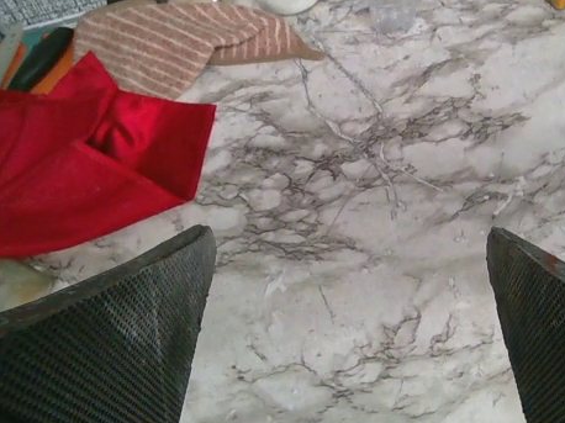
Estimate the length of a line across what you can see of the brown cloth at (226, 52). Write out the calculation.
Actual size ≈ 27.4 cm
Edges: (74, 44), (321, 57)
Size in pixels = √((321 - 74)² + (57 - 44)²) = 247 px
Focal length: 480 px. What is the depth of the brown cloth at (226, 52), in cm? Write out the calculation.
Depth = focal length × actual size / size in pixels = 480 × 27.4 / 247 = 53.2 cm
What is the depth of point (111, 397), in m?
0.089
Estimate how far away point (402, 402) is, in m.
0.335
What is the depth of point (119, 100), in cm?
49.1
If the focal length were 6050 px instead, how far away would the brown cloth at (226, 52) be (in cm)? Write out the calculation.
Depth = focal length × actual size / size in pixels = 6050 × 27.4 / 247 = 671.1 cm
